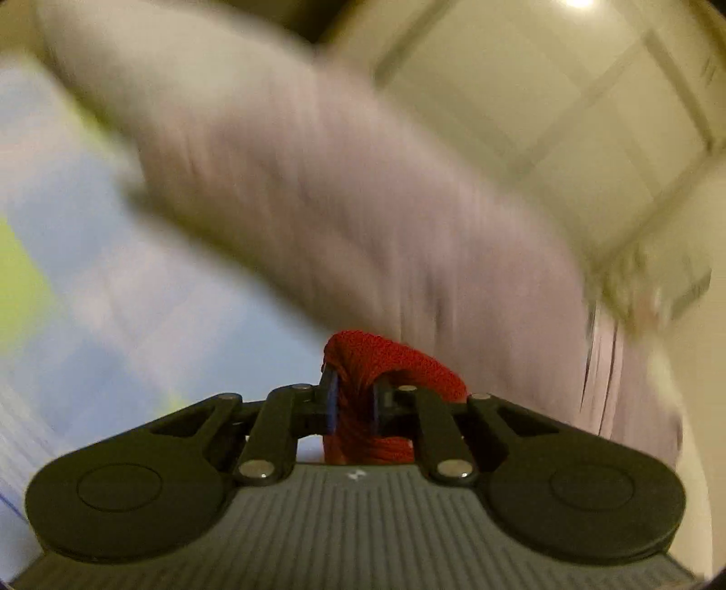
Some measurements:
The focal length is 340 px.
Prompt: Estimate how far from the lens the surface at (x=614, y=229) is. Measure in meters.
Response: approx. 1.538m

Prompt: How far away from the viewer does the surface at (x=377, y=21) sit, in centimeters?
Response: approx. 121.5cm

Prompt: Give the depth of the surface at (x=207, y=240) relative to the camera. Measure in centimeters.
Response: approx. 32.2cm

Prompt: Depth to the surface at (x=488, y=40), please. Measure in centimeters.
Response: approx. 117.2cm

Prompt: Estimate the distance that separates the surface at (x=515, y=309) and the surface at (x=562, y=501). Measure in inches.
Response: approx. 13.8in

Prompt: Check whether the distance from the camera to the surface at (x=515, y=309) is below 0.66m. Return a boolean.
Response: true

